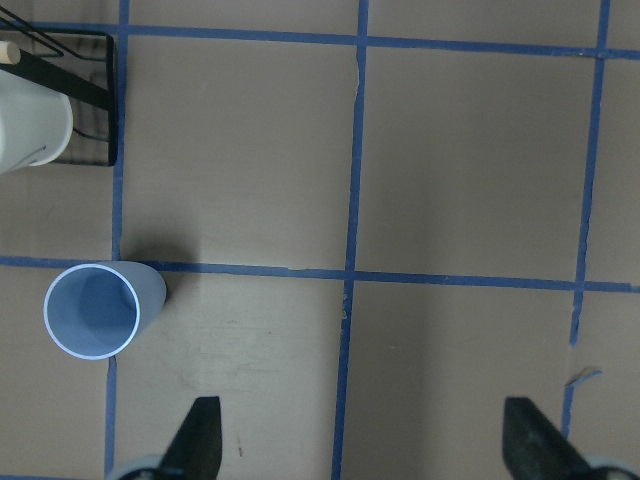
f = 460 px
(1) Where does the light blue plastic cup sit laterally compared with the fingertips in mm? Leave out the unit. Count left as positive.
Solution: +231
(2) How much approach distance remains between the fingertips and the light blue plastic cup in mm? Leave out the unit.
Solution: 290
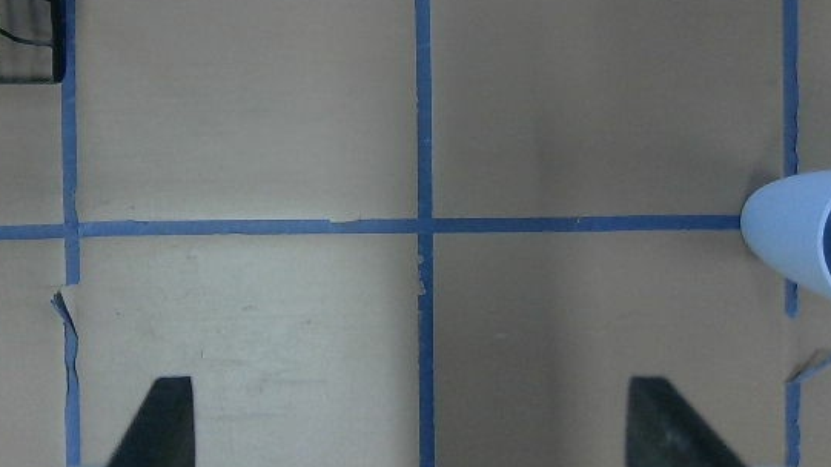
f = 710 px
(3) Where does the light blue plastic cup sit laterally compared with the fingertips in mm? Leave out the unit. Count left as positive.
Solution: -233
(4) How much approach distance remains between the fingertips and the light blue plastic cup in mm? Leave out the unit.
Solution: 244
